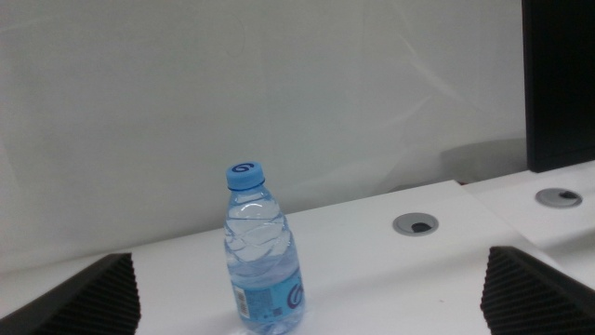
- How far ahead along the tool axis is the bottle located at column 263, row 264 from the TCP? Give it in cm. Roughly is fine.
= 22
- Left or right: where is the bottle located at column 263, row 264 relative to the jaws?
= left
